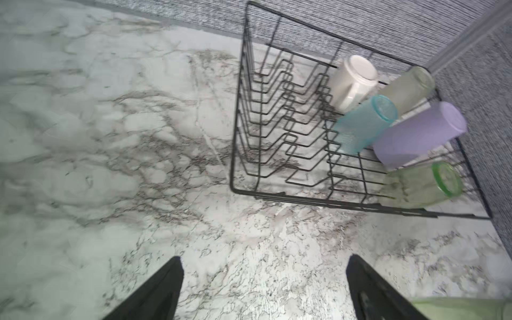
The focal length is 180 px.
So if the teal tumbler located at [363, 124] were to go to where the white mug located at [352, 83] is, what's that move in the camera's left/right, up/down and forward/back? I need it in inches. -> left by 0.2, up by 3.3, forward by 1.2
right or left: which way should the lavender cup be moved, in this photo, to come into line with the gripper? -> left
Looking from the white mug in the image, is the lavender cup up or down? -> down
